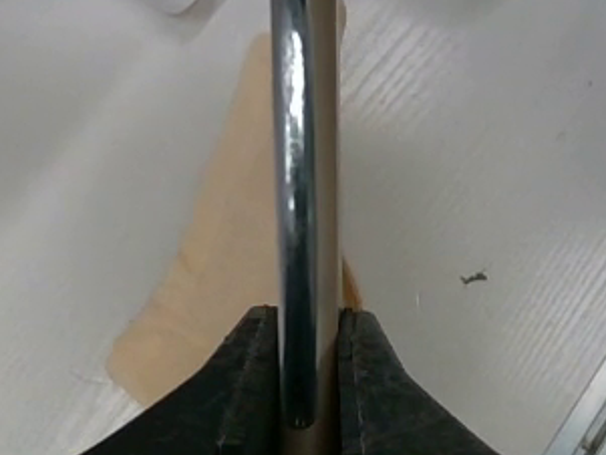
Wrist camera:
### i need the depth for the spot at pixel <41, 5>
39.1cm

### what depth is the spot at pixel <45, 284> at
36.4cm

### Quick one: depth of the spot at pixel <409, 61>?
38.7cm

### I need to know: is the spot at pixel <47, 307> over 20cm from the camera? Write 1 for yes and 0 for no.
1

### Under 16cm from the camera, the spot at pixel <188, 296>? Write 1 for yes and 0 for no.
0

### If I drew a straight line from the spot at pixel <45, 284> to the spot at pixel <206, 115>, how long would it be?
10.8cm

